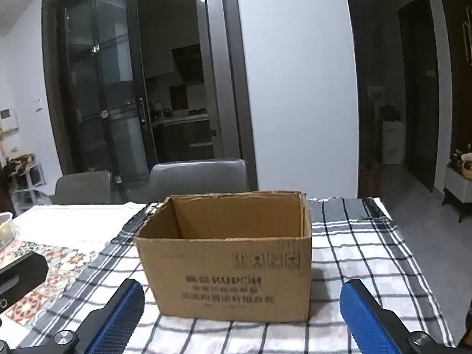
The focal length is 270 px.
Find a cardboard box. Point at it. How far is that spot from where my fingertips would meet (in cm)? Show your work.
Where the fingertips would meet: pixel (244, 278), depth ≈ 12.9 cm
Cardboard box: pixel (217, 257), depth ≈ 32.9 cm
Ahead = object depth - fingertip depth = 32.9 - 12.9 = 20.0 cm
Right of the fingertips ≈ -3.2 cm
Down from the fingertips ≈ 2.9 cm
Straight-line distance = √(ahead² + right² + down²) = √(20.0² + (-3.2)² + 2.9²) = 20.5 cm
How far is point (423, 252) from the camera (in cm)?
152.0
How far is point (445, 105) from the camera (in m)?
1.867
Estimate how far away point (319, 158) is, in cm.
146.8
